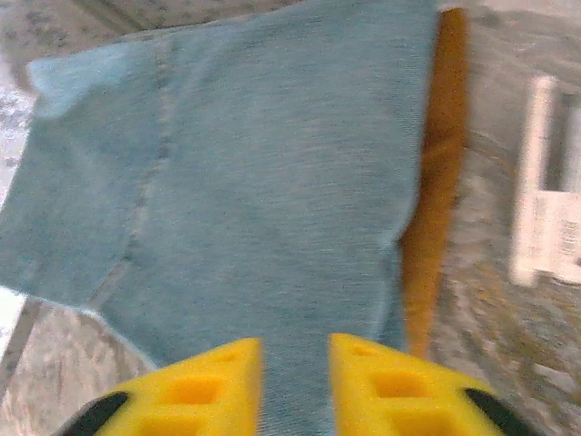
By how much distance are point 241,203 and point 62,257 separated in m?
0.164

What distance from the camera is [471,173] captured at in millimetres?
205

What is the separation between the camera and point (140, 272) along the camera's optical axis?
23.6cm

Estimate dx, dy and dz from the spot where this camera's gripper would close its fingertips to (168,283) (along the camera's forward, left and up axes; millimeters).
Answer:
(128, 78, -5)

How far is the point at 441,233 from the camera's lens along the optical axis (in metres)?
0.193

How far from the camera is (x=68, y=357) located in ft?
1.318

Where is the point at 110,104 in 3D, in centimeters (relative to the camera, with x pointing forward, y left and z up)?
(29.9, 15.4, 9.6)

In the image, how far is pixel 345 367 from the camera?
2.97 inches

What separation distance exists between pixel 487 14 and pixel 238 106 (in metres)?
0.169

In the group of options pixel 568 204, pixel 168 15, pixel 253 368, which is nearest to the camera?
pixel 253 368

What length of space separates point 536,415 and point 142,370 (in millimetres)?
303

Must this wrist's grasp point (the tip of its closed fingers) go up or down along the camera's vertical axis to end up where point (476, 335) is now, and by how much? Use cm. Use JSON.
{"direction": "down", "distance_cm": 2.6}

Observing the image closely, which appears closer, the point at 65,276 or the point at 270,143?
the point at 270,143

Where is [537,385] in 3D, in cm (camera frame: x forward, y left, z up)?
(16.6, -11.6, -7.9)

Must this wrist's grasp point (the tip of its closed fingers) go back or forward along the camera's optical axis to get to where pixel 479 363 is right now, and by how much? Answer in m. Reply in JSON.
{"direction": "forward", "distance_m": 0.087}

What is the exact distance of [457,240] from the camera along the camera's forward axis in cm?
20.1

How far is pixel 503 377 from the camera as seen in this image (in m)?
0.174

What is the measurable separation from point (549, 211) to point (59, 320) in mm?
506

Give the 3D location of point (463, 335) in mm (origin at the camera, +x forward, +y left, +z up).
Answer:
(188, -92, -63)

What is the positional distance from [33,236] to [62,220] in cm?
2.7

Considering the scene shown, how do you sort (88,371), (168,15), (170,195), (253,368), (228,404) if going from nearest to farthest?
(228,404) < (253,368) < (170,195) < (88,371) < (168,15)

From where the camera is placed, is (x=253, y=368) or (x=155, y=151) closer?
(x=253, y=368)

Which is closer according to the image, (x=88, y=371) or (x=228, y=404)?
(x=228, y=404)

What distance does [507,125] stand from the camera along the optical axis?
0.656ft

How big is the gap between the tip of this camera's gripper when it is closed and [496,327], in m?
0.137

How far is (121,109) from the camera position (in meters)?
0.296

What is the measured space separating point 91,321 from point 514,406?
40.1 centimetres
